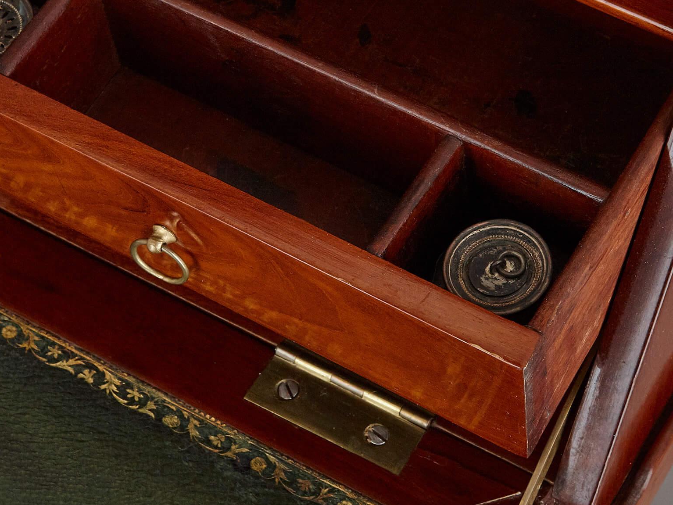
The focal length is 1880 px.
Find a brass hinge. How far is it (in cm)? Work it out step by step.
Position in the image: (339, 406)
Edge pixels: (262, 371), (418, 443)
Apparent size = √((418 − 262)² + (443 − 371)²) = 172 px
True size ≈ 6.9 cm
Depth = focal length × true size / apparent size = 1880 × 6.9 / 172 = 75.4 cm
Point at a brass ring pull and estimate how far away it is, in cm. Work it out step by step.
Position in the image: (159, 247)
Edge pixels: (146, 237), (182, 282)
Apparent size = √((182 − 146)² + (282 − 237)²) = 58 px
True size ≈ 2.2 cm
Depth = focal length × true size / apparent size = 1880 × 2.2 / 58 = 71.3 cm
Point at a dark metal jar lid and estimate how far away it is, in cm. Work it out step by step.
Position in the image: (498, 266)
Edge pixels: (443, 261), (550, 270)
Apparent size = √((550 − 443)² + (270 − 261)²) = 107 px
True size ≈ 4.1 cm
Depth = focal length × true size / apparent size = 1880 × 4.1 / 107 = 72.0 cm
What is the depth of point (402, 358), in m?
0.686
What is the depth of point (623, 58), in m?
0.789
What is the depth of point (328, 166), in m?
0.794
